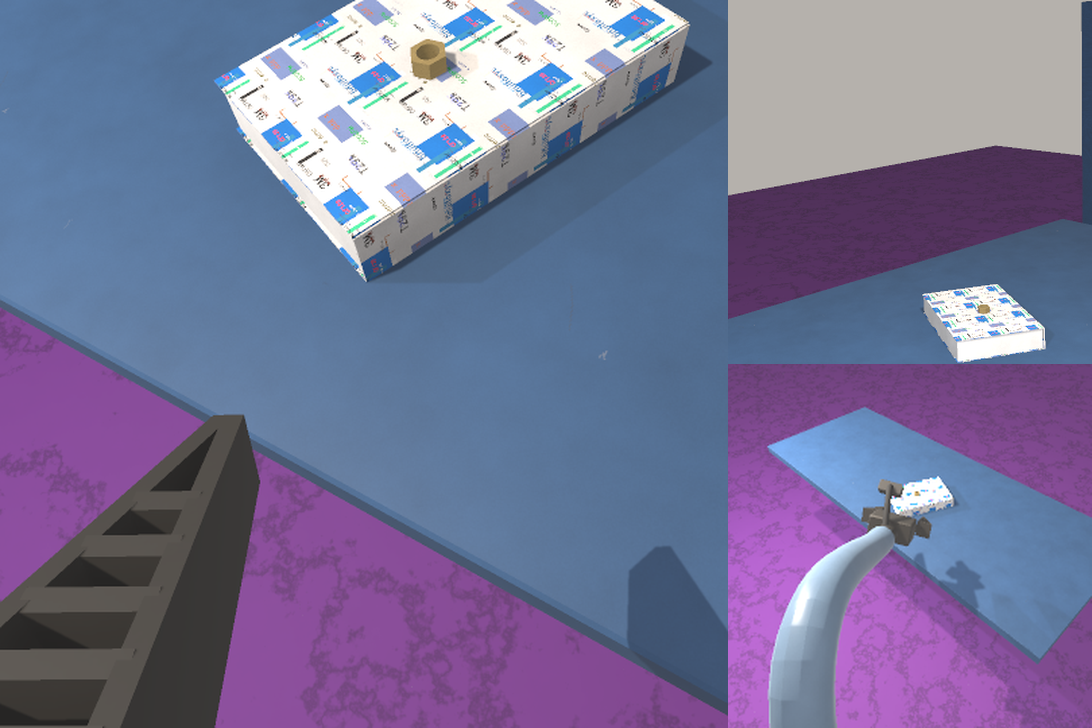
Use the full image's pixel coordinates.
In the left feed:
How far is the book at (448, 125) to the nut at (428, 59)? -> It's about 3.6 centimetres.
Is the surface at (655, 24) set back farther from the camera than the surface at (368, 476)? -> Yep
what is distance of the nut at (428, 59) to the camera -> Roughly 29.9 centimetres from the viewpoint.
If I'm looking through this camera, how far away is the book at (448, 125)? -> Around 29.0 centimetres.
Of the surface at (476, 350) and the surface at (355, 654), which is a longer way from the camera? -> Farther: the surface at (355, 654)
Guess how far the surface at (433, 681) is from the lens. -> The surface at (433, 681) sits about 84.6 centimetres away.
